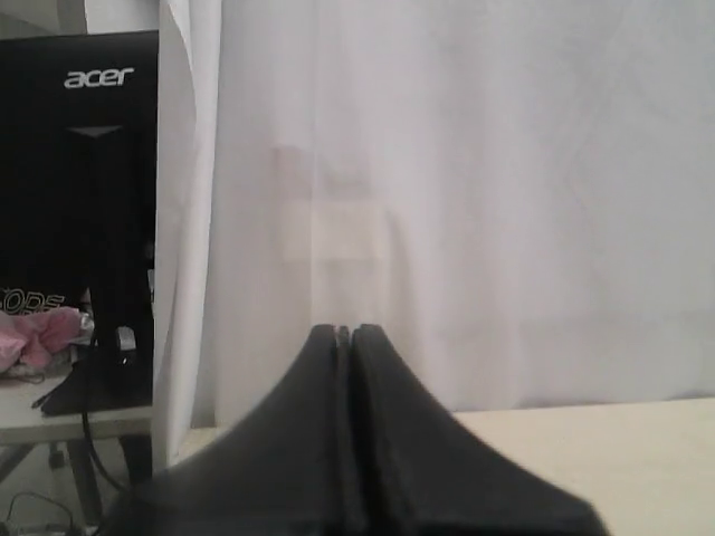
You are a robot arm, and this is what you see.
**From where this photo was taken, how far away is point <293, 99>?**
Maybe 64.8 cm.

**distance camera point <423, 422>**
I'd say 7.7 cm.

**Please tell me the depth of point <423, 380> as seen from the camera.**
Its depth is about 73.0 cm.

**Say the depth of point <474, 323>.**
Somewhere near 72.4 cm.

